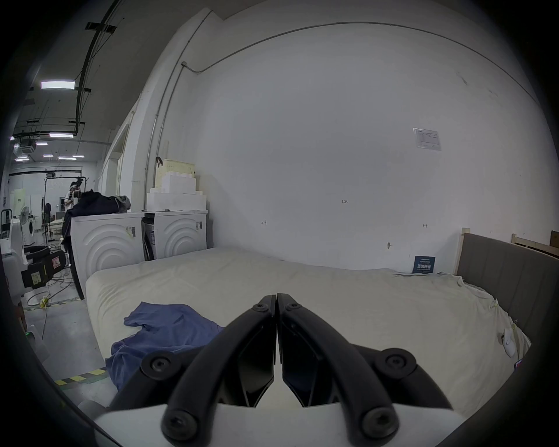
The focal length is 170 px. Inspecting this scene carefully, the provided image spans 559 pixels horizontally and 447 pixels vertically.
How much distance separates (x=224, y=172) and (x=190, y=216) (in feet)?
1.811

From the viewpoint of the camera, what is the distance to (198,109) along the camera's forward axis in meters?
1.743

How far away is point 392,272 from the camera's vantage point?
0.906 meters

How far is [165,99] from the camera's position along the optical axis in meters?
1.482

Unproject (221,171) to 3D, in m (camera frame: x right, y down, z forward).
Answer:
(-0.599, -0.538, 1.576)

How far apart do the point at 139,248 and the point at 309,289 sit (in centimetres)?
117.3

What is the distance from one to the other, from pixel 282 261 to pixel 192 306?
2.528 ft

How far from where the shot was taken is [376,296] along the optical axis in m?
0.632

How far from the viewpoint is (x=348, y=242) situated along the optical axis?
3.634ft

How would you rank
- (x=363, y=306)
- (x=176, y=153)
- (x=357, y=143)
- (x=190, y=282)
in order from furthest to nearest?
1. (x=176, y=153)
2. (x=357, y=143)
3. (x=190, y=282)
4. (x=363, y=306)

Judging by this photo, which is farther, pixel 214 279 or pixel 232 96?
pixel 232 96

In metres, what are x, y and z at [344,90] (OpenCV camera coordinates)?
(0.533, -1.096, 0.997)

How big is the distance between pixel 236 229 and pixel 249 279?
774mm

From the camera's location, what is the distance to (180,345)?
13.09 inches

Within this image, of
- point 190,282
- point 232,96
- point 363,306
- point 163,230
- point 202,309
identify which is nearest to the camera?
point 202,309

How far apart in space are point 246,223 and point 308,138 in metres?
0.895

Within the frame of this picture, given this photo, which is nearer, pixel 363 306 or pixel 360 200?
pixel 363 306

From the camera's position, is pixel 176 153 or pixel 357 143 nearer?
pixel 357 143

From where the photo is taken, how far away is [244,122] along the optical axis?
142.3 cm

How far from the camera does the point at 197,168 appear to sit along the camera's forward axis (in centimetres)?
175.0

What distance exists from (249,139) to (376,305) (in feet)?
5.134

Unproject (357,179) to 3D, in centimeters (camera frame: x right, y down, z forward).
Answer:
(54.2, -31.5, 105.5)

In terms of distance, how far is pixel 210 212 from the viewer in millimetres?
1676
